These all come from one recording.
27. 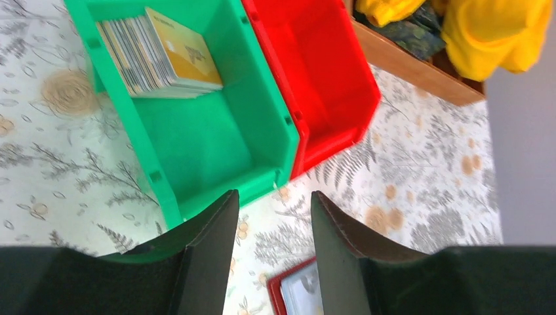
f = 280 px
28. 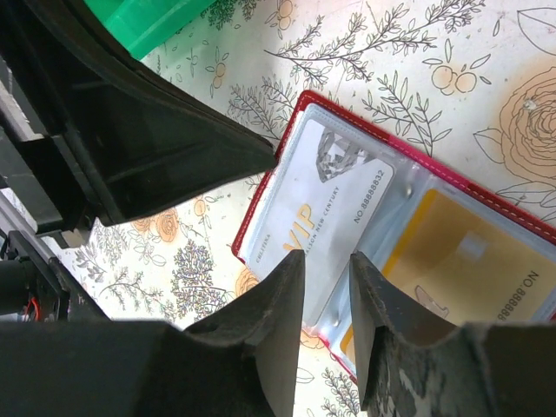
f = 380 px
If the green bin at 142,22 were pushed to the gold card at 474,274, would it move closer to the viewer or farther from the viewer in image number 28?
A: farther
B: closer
B: closer
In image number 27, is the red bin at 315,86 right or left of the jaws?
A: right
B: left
A: right
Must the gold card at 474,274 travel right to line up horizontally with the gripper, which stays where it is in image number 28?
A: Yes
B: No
B: No
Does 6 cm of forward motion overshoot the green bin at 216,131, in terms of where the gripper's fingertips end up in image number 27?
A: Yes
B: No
B: No
